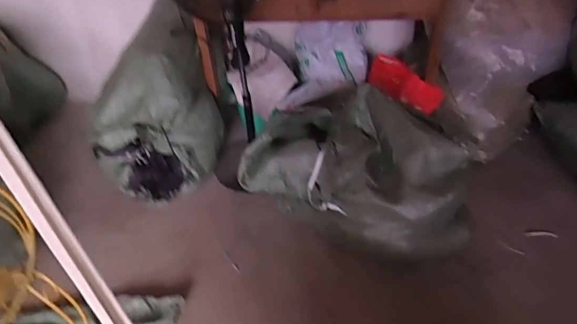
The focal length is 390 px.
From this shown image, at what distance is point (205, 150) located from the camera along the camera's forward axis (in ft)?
5.832

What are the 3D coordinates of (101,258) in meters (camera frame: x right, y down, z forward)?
(-0.677, 0.351, 1.427)

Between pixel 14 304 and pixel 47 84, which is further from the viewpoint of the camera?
pixel 47 84

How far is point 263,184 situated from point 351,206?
325 millimetres

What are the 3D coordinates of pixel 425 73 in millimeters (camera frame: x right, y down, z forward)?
(633, -409, 1792)

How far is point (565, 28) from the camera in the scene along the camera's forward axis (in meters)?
1.669

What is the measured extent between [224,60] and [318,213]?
0.953 m

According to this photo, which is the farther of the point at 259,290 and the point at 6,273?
the point at 259,290

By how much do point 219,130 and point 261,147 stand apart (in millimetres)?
563

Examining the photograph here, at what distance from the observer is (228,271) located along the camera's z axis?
1.356m

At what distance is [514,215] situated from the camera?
145.8 centimetres

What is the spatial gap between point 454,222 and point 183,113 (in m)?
1.095

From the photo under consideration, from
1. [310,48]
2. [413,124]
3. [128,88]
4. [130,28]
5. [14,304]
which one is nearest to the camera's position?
[14,304]

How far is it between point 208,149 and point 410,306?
3.570ft

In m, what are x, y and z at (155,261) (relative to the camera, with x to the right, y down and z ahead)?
(-0.480, 0.360, 1.422)

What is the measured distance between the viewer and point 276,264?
1.386 metres

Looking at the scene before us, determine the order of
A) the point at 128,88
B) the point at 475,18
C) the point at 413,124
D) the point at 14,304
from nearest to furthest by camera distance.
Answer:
the point at 14,304 → the point at 413,124 → the point at 128,88 → the point at 475,18

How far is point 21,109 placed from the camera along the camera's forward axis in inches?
87.93

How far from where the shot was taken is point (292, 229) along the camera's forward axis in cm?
154.0

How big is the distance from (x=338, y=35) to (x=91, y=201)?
154.0 centimetres

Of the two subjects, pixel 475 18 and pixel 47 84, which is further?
pixel 47 84

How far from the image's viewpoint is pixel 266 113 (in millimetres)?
1917

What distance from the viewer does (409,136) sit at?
119.7 centimetres
